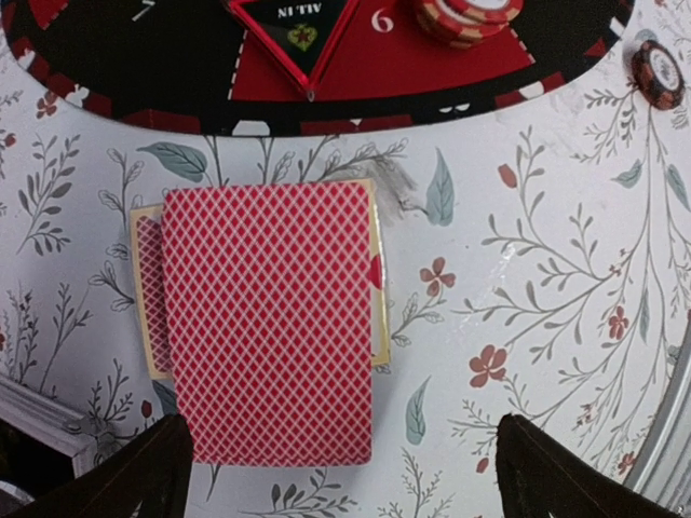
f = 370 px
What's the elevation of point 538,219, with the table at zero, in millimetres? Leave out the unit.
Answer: 0
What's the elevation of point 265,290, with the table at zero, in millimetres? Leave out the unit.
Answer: 36
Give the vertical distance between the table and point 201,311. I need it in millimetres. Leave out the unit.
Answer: 36
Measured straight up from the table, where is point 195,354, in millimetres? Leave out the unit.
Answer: 36
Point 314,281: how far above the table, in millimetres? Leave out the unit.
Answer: 36
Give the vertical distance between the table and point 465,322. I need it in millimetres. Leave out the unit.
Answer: 0
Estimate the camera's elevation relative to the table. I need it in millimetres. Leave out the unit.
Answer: 142
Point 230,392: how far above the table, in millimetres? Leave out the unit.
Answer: 35
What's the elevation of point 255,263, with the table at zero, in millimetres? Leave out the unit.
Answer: 37
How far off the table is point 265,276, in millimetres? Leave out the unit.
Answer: 36
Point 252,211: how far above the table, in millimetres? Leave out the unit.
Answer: 36
